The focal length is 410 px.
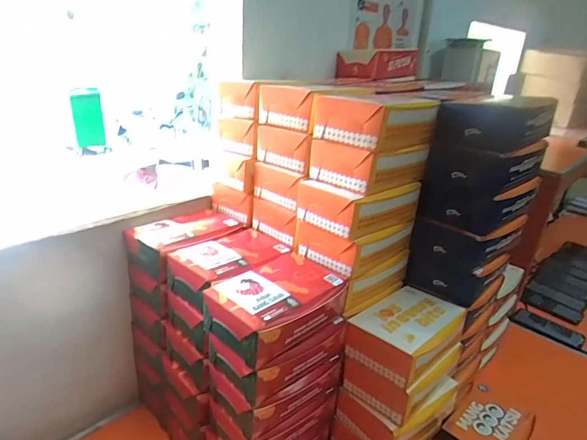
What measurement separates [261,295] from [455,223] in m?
0.337

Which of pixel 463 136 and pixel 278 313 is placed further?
pixel 463 136

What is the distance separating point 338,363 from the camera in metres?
0.638

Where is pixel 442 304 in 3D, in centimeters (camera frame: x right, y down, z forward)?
(24.3, 13.8, 66.6)

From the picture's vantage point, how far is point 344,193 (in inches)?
23.51

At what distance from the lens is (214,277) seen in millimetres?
572

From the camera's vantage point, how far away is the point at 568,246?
1.857 metres

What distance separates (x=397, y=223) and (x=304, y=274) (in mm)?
179

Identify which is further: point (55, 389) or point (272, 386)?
point (55, 389)

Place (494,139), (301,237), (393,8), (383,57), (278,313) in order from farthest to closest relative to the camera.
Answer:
(393,8)
(383,57)
(301,237)
(494,139)
(278,313)

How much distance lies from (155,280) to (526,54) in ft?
7.105

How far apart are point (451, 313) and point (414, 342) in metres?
0.114

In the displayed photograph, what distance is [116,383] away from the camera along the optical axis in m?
0.771

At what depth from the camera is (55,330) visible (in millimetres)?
702

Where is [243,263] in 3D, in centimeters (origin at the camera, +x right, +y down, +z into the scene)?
(-7.5, 6.6, 62.0)

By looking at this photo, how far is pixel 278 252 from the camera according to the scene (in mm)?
673

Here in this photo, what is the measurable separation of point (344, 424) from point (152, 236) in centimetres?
44.3

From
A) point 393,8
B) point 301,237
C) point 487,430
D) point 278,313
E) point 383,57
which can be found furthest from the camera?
point 393,8

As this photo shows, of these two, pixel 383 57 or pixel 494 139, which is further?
pixel 383 57

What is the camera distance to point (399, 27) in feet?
3.763

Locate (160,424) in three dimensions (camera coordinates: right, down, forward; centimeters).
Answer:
(-25.3, 38.8, 77.8)

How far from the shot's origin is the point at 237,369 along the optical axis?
52.9 cm

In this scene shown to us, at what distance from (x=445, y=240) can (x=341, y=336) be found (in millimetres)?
232
